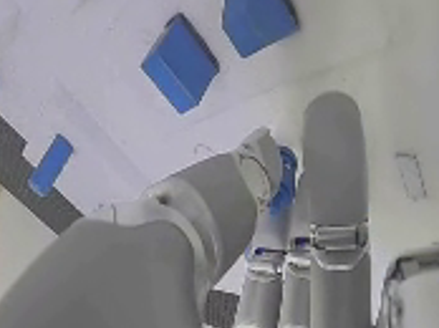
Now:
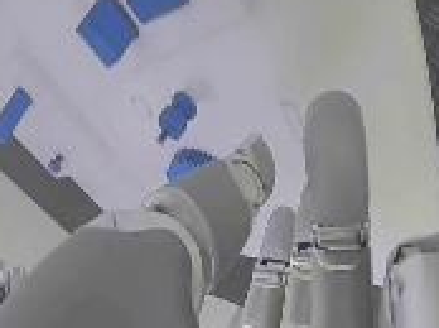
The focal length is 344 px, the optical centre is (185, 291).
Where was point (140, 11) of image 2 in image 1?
[237, 42]
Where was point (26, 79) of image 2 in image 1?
[68, 125]
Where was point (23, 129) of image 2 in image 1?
[65, 181]
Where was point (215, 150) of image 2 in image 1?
hidden
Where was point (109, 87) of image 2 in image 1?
[172, 134]
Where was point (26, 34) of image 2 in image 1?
[68, 74]
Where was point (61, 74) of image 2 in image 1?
[111, 120]
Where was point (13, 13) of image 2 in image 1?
[53, 51]
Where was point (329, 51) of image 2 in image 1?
out of view
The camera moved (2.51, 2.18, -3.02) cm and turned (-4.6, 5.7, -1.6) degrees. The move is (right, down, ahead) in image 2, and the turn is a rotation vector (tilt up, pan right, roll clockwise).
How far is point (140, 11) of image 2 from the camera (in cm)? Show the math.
In image 1: (237, 42)
Lens distortion: too large to triangulate
Estimated depth ≈ 10.9 cm
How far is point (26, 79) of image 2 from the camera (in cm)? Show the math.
In image 1: (68, 125)
Lens distortion: too large to triangulate
Estimated depth ≈ 22.8 cm
